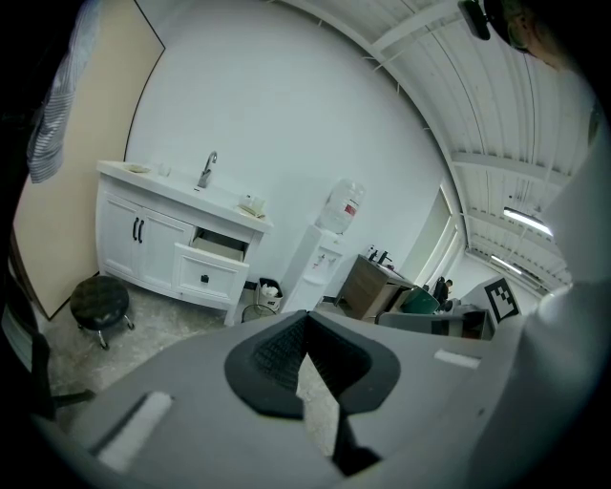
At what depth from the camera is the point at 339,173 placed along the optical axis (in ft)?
3.93

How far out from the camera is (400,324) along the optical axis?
0.445 feet

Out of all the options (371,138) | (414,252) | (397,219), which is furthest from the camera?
(414,252)

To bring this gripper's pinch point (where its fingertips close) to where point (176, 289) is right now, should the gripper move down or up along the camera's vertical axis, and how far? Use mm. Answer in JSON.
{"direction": "down", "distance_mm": 141}

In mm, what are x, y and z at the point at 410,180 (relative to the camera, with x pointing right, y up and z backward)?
(1377, 816, -1540)

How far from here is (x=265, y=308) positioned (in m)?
0.90

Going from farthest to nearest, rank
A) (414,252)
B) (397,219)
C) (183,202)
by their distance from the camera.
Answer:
(414,252) > (397,219) > (183,202)

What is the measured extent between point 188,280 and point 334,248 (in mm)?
949

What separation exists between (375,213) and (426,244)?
82.98 inches

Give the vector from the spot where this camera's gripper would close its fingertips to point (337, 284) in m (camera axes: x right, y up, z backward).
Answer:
(0.391, -0.464, -1.608)

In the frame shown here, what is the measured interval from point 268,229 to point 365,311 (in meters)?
1.36

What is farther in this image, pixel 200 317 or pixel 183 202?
pixel 200 317

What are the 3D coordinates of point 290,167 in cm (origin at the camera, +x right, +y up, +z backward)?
(-11.4, 58.7, -104.7)

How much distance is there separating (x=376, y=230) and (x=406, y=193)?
0.67 meters

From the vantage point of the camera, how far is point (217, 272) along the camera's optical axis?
1.620ft

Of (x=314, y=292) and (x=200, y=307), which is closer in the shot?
(x=200, y=307)

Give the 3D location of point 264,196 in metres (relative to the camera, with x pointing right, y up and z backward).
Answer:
(-0.313, 0.359, -1.064)

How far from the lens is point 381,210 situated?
1.53 metres

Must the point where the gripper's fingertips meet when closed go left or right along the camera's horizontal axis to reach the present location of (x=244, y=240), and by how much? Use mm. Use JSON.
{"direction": "left", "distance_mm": 314}

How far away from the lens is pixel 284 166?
1.03m

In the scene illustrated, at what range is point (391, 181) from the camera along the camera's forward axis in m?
1.44

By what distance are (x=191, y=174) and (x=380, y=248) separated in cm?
212.0

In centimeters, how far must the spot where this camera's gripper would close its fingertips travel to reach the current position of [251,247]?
67.9

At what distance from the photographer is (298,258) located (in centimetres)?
125.1

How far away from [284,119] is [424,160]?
1945 mm

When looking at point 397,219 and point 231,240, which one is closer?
point 231,240

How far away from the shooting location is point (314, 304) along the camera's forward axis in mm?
1280
